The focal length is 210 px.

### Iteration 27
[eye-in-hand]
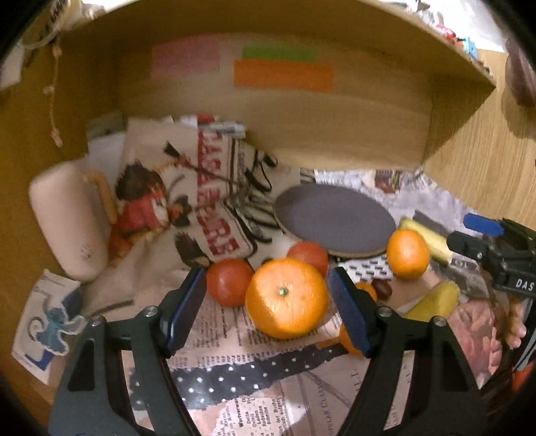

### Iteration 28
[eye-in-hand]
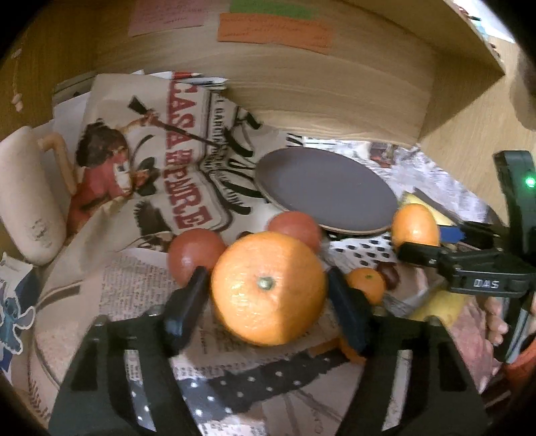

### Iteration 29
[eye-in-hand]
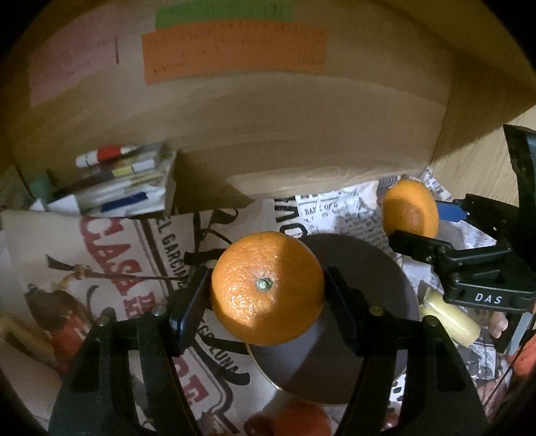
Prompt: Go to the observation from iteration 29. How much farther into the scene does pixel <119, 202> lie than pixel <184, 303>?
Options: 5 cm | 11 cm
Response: 5 cm

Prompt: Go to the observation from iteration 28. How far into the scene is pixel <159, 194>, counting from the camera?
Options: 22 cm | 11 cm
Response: 22 cm

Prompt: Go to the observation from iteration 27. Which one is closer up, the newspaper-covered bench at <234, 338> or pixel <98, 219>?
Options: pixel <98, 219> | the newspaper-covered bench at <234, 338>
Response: the newspaper-covered bench at <234, 338>

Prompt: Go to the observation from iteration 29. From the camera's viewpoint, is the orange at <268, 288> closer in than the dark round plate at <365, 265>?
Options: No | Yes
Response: Yes

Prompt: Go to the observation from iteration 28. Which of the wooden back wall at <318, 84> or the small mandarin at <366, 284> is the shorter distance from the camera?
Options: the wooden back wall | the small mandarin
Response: the small mandarin

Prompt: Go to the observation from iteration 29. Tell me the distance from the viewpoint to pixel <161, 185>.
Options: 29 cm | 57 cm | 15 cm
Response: 15 cm

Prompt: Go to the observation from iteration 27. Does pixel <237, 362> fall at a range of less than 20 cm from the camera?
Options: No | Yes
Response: Yes

